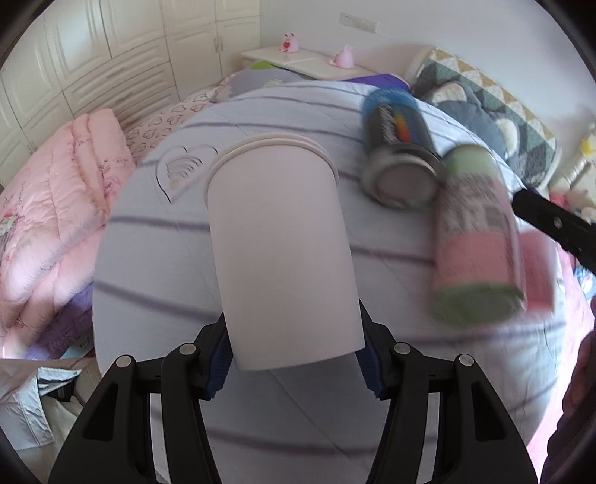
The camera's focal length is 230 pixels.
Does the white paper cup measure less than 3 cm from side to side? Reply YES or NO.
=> NO
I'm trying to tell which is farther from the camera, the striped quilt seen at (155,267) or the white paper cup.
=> striped quilt
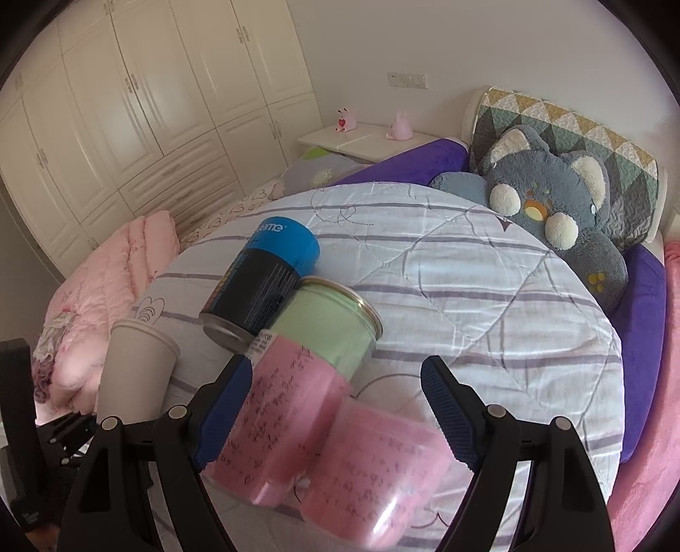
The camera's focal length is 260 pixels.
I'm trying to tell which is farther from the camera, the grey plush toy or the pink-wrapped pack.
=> grey plush toy
